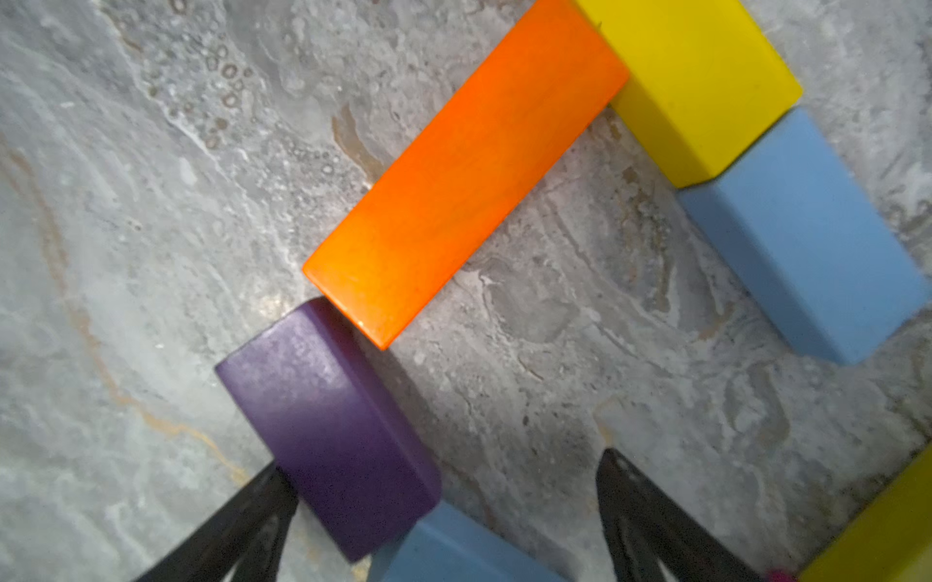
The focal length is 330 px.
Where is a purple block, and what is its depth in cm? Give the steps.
Pixel: (302, 382)
Opposite edges: (269, 328), (406, 530)
Size in the image = √((406 - 269)² + (530 - 328)²) = 244 px
Real size ≈ 6.0 cm
Distance from the camera = focal length · real size / size in the image = 330 · 6.0 / 244 = 8.1 cm
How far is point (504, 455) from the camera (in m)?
0.101
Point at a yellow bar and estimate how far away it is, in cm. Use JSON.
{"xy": [713, 86], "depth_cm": 8.1}
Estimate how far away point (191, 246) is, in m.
0.092
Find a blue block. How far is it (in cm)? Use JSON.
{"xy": [791, 223], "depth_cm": 8.3}
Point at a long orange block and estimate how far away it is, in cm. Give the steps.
Pixel: (551, 75)
Opposite edges: (342, 310), (593, 28)
Size in the image = √((593 - 342)² + (310 - 28)²) = 378 px
Real size ≈ 9.0 cm
Distance from the camera = focal length · real size / size in the image = 330 · 9.0 / 378 = 7.9 cm
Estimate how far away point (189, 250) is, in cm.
9.2
